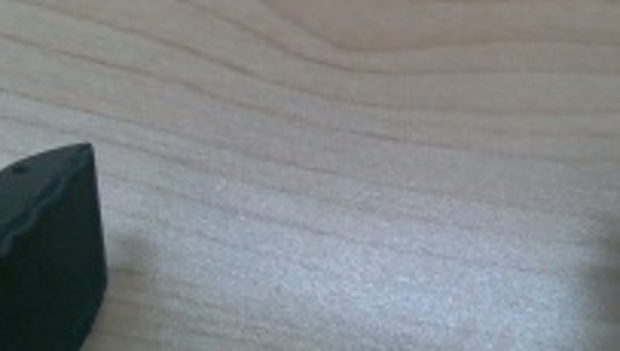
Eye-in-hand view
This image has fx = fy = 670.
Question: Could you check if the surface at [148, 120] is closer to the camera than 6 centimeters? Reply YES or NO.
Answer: NO

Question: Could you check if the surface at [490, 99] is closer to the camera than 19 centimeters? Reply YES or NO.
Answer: YES

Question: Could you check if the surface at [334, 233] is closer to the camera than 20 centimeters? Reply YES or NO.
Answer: YES

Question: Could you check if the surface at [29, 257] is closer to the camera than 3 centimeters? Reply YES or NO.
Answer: NO

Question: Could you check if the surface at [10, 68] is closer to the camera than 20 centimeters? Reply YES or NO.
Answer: YES

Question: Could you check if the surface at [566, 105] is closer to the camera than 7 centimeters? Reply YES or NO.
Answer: NO

